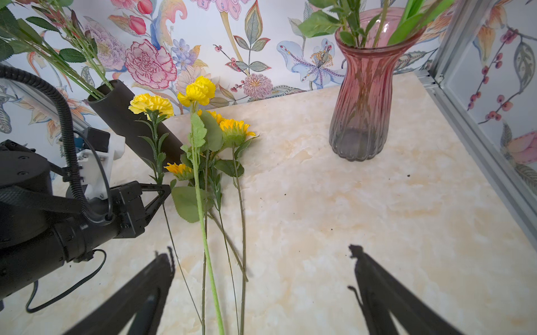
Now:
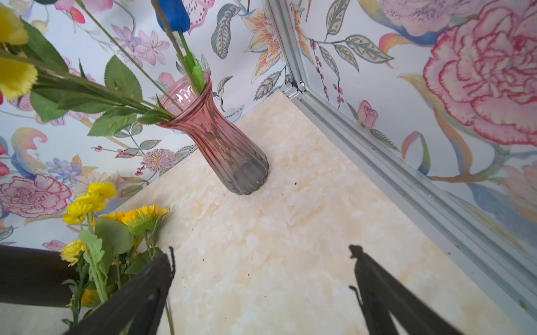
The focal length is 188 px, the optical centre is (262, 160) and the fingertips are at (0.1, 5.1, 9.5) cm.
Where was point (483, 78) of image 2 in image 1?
out of view
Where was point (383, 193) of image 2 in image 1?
[524, 235]
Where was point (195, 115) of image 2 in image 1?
[377, 58]
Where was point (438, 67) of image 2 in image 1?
out of view
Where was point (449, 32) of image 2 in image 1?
out of view
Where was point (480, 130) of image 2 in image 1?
out of view
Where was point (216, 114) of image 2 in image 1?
[390, 68]
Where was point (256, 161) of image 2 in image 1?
[375, 134]
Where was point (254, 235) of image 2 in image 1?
[346, 200]
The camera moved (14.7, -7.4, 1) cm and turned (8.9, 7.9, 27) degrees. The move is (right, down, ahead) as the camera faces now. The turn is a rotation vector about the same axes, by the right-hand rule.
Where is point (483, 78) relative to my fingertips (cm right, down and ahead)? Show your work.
Same point in image 1: out of view, so can't triangulate
Depth by eye ≈ 17.3 cm
Right of the camera ≈ 20.5 cm
Down from the camera ≈ -7.0 cm
From the fingertips = (right, down, depth) - fingertips = (20.5, -7.0, 17.3) - (0.1, 5.1, 9.5) = (20.4, -12.1, 7.8) cm
Between the fingers? no
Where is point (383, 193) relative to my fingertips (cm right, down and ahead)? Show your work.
Same point in image 1: (524, 235)
Lens distortion: small
With the camera's turn undone = (524, 235) rotated by (-8.9, -7.9, -27) degrees = (474, 147)
Parallax in x = 474 - 383 = 91 px
Pixels from centre = 474 - 262 = 212 px
Depth = (focal length · move right - pixels from centre · move ahead) / parallax = (188 · 14.7 - 212 · 1) / 91 = (2763.6 - 212) / 91 = 2551.6 / 91 = 28.0 cm
Right of the camera ≈ 18.2 cm
Down from the camera ≈ 4.5 cm
From the fingertips = (right, down, depth) - fingertips = (18.2, 4.5, 28.0) - (0.1, 5.1, 9.5) = (18.1, -0.6, 18.5) cm
Between the fingers? no
